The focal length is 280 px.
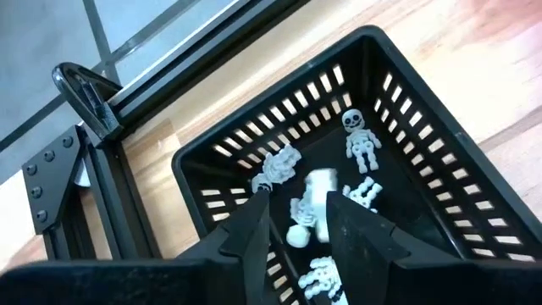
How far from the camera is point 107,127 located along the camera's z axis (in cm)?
19.1

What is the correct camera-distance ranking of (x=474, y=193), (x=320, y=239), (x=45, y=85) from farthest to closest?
(x=45, y=85)
(x=320, y=239)
(x=474, y=193)

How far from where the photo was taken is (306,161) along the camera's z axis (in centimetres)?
16.4

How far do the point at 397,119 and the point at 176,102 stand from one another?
0.15 meters

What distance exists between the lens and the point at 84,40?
156.5 centimetres

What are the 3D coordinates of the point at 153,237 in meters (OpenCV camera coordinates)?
(-0.083, 0.057, 0.189)

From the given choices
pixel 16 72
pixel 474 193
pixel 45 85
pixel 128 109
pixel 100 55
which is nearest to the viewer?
pixel 474 193

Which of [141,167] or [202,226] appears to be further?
[141,167]

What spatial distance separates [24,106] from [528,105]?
2255 millimetres

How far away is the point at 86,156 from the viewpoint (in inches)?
7.81

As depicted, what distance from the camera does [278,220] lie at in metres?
0.16

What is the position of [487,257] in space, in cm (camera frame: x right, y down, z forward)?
(9.6, 4.6, 12.1)

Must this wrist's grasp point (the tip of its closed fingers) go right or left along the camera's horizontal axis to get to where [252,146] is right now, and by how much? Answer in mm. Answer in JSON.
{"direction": "left", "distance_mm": 21}

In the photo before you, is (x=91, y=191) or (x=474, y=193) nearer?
(x=474, y=193)

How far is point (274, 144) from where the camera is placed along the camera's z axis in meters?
0.16

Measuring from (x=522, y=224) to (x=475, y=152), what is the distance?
0.088ft

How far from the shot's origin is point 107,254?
20.1 centimetres

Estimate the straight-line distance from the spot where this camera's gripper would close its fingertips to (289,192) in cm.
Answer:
5.5

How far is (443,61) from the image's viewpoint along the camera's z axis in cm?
15.4

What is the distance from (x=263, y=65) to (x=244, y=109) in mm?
76

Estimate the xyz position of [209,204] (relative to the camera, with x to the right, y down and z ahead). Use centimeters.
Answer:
(-3.2, 2.5, 13.8)

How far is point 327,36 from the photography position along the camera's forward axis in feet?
0.59

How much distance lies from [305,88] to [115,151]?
0.515 feet

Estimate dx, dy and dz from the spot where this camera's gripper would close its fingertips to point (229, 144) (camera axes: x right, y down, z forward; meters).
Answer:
(-0.033, -0.024, 0.031)

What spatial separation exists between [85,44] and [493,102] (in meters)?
1.95

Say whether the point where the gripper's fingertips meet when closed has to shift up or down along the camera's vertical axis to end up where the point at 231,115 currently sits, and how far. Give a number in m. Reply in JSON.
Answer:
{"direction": "up", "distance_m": 0.037}
